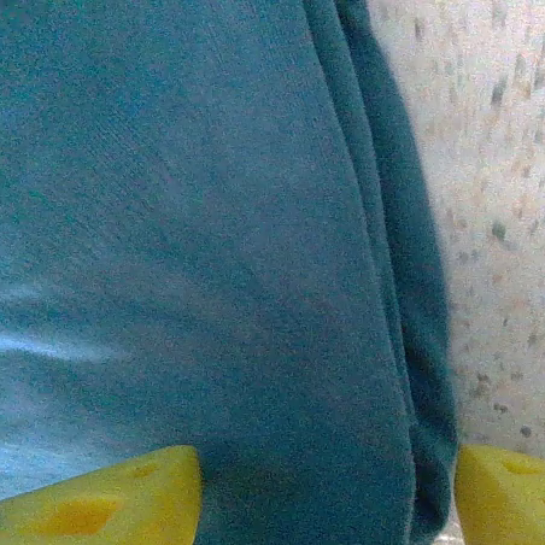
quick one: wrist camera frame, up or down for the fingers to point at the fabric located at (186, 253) Up.
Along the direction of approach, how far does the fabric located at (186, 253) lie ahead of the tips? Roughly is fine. The fabric located at (186, 253): 5 cm.
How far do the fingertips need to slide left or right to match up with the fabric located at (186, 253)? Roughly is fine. 4 cm left, approximately.
